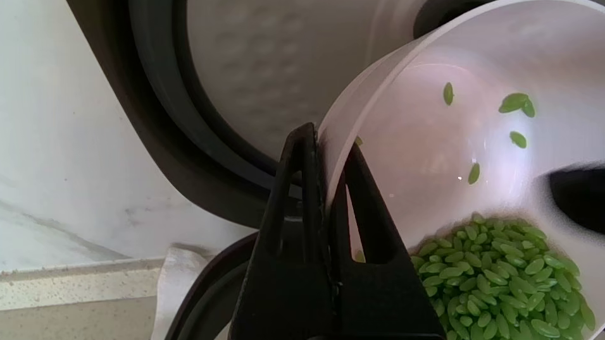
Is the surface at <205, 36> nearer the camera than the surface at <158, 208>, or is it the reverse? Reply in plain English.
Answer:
Comparing the surface at <205, 36> and the surface at <158, 208>, the smaller distance from the camera belongs to the surface at <205, 36>.
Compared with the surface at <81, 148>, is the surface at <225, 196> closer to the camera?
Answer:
Yes
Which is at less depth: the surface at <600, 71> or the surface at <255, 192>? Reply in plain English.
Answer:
Between the surface at <600, 71> and the surface at <255, 192>, the one more in the foreground is the surface at <600, 71>.
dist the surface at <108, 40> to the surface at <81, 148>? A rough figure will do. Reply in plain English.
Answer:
Going straight from the surface at <108, 40> to the surface at <81, 148> covers 229 millimeters.
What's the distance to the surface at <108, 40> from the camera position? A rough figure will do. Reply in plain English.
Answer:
The image puts the surface at <108, 40> at a depth of 145 millimeters.
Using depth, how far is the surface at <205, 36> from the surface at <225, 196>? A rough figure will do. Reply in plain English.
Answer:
The actual distance between the surface at <205, 36> and the surface at <225, 196> is close to 88 millimeters.
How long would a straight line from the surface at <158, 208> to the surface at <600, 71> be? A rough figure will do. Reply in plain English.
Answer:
The 3D distance between the surface at <158, 208> and the surface at <600, 71> comes to 347 millimeters.
